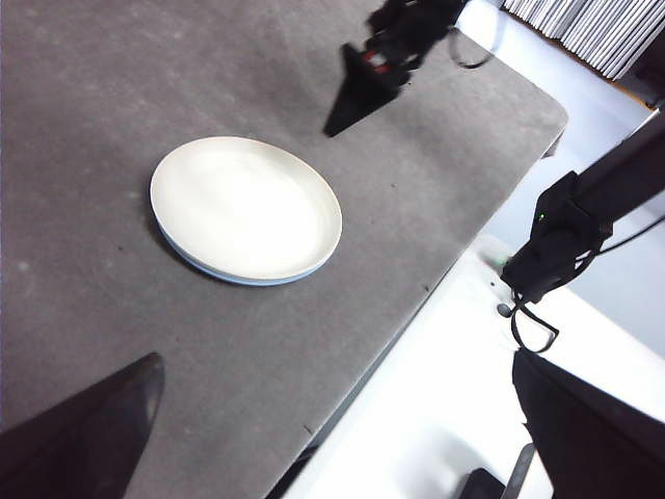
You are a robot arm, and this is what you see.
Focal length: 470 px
Guess how far the spot at pixel (246,409) is from the lens.
Around 413 millimeters.
How far into the scene is the white plate at (245,207), counting from the camera?
Around 534 millimeters.
What is the direct line distance between the white plate at (245,207) and the spot at pixel (463,72)?
Around 589 millimeters.
If I'm looking through this camera, how far away is the spot at pixel (578,464)?
Around 94 millimeters.
The spot at pixel (246,409) is how far from the spot at pixel (566,414)?
Around 358 millimeters.
the depth at the spot at pixel (463,72)?
Around 910 millimeters.
Would the spot at pixel (459,427) be more than 300 millimeters from the camera in this shot? (Y/N)
Y.
Depth to the spot at pixel (566,414), please.
Around 96 millimeters.
